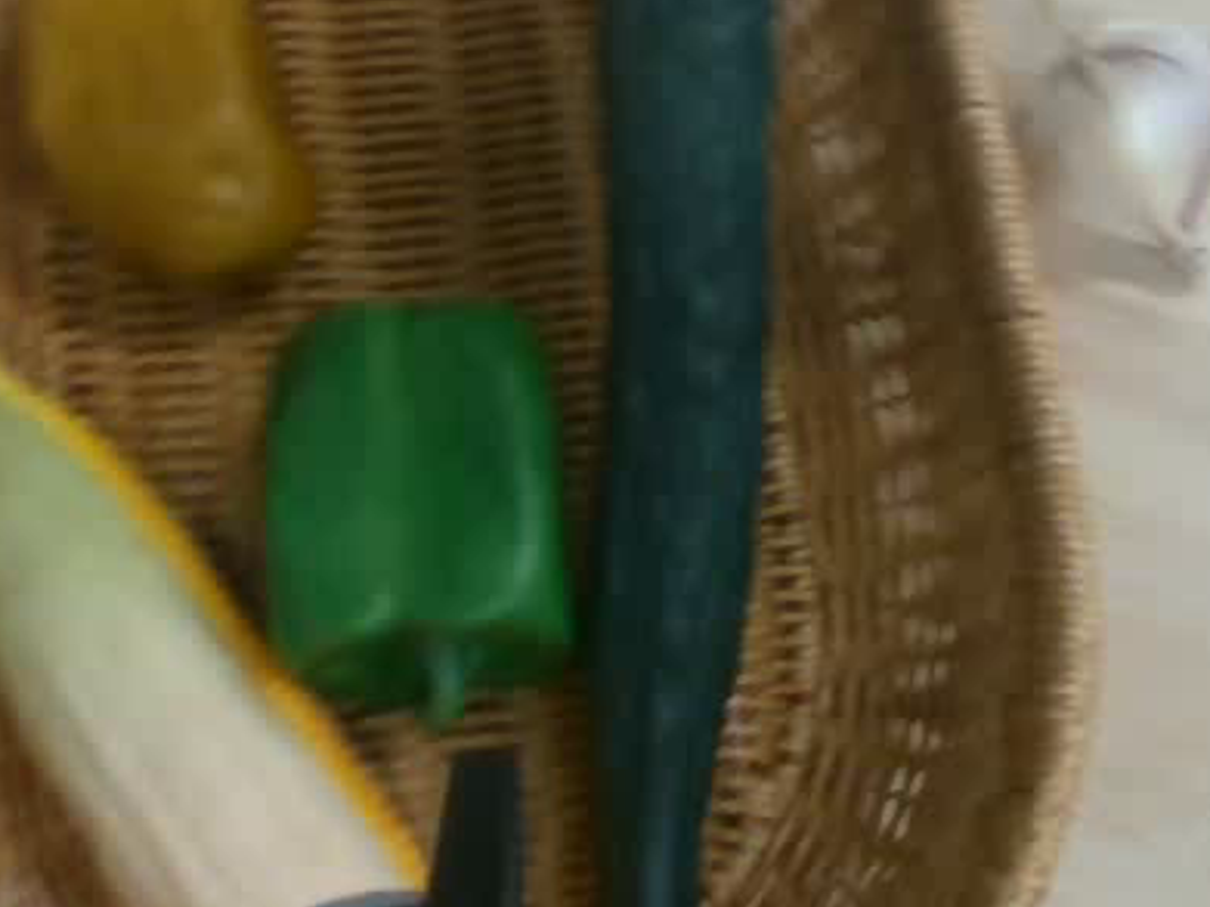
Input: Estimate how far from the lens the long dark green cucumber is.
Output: 0.354 meters
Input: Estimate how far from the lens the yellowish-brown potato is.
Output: 0.402 meters
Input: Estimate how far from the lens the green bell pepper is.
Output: 0.368 meters
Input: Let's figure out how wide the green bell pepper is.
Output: 0.059 meters
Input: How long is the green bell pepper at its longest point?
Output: 0.089 meters
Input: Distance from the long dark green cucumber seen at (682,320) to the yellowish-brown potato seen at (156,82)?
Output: 0.133 meters
